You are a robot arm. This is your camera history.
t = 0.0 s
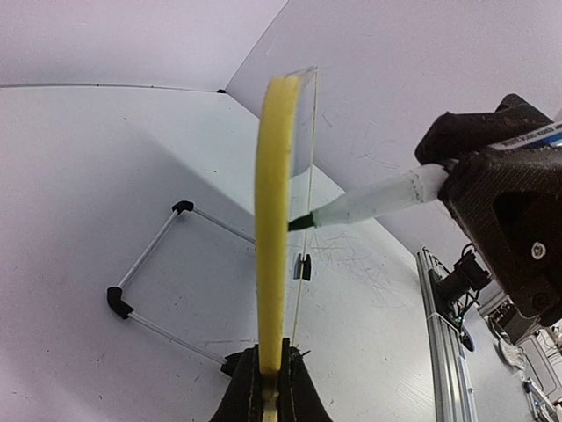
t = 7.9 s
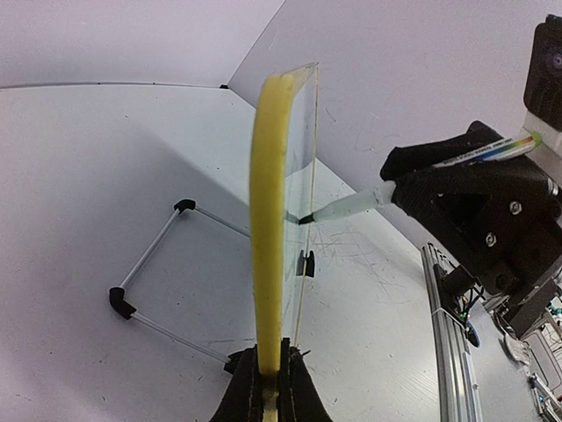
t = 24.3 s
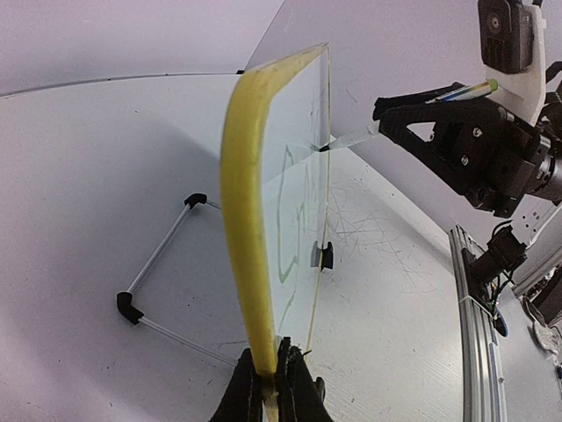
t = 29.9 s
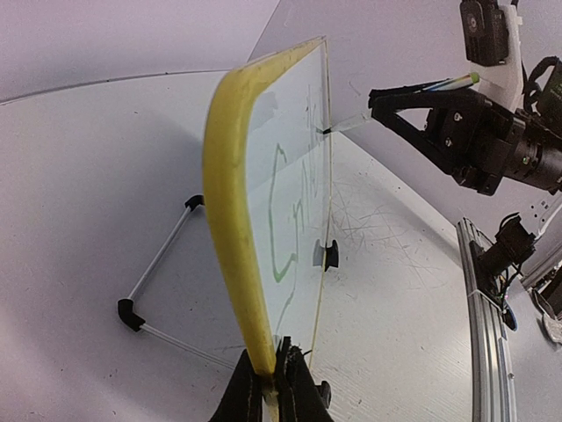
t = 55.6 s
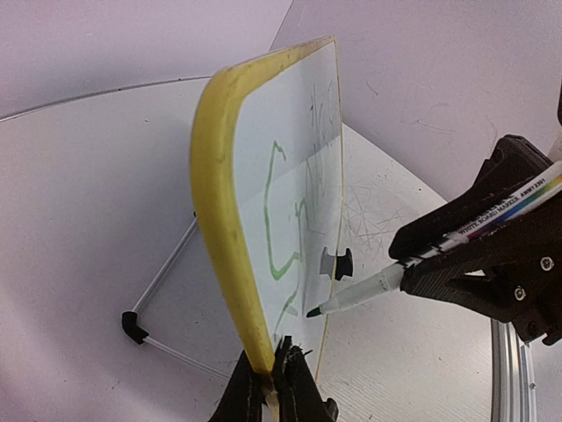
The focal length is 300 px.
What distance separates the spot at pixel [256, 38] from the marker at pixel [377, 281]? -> about 75.1cm
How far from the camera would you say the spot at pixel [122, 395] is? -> about 15.4cm
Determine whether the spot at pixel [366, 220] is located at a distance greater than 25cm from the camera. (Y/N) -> Y
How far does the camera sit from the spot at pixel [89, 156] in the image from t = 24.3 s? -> about 28.3cm
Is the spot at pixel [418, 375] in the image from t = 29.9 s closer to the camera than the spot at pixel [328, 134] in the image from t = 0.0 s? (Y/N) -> Y
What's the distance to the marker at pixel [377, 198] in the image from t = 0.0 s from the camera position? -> about 7.1cm
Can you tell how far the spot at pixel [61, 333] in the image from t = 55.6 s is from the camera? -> about 16.2cm
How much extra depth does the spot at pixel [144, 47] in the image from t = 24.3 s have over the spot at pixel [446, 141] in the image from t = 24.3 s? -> about 28.2cm
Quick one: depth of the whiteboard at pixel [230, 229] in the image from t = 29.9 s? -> about 5.3cm
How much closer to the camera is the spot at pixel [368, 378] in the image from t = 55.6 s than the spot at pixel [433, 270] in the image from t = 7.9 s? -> 42.2cm
